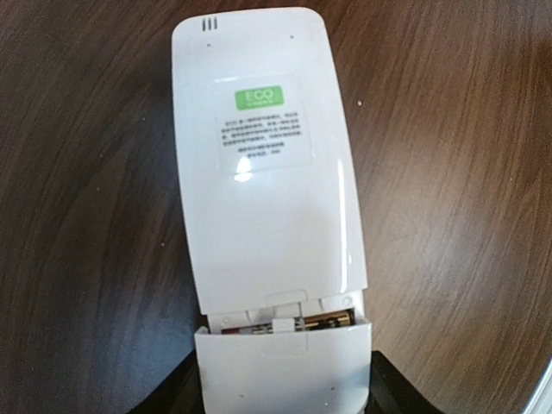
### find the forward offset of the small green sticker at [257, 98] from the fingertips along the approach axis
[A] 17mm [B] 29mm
B

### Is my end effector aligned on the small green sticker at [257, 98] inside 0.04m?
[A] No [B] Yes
A

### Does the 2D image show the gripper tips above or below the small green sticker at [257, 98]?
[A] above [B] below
B

